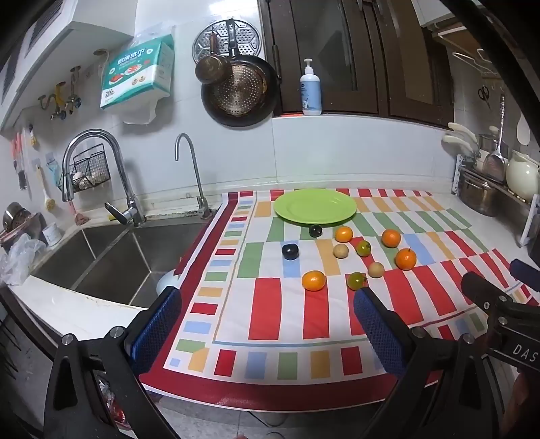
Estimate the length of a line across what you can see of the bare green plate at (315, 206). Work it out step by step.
True size ≈ 21.7 cm
Opposite edges: (273, 207), (357, 207)
Size in pixels = 357 - 273 = 84 px
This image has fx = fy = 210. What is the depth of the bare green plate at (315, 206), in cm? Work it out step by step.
Distance = focal length · true size / size in pixels = 210 · 21.7 / 84 = 54.2 cm
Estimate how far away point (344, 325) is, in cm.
23.8
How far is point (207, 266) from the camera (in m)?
0.376
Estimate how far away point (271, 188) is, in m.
0.643
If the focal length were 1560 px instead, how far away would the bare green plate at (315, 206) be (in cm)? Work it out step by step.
Distance = focal length · true size / size in pixels = 1560 · 21.7 / 84 = 403.0 cm
